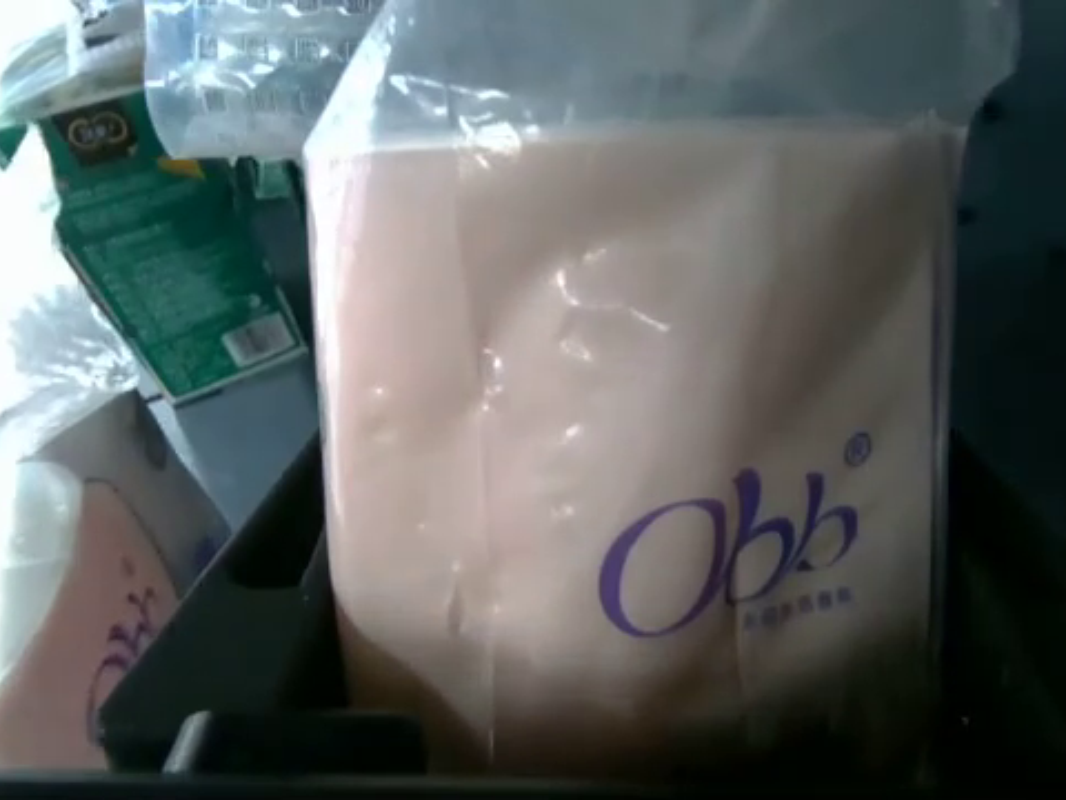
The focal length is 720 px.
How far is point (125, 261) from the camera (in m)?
0.428
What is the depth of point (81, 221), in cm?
40.3
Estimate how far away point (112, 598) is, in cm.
17.1
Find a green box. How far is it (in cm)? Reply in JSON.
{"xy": [158, 245], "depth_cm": 43.2}
